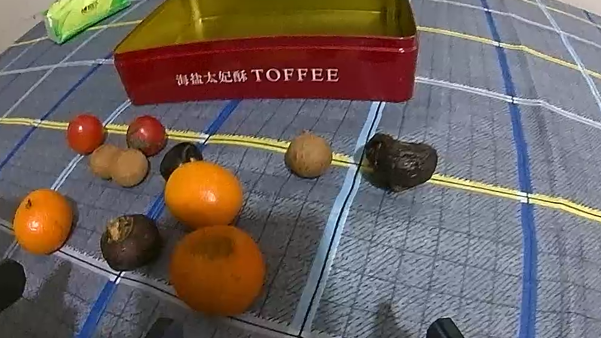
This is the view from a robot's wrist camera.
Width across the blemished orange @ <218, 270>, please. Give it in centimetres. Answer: 4
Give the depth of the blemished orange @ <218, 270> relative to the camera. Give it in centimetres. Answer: 15
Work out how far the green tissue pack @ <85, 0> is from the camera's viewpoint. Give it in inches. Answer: 16
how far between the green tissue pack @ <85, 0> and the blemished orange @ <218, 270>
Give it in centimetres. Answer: 54
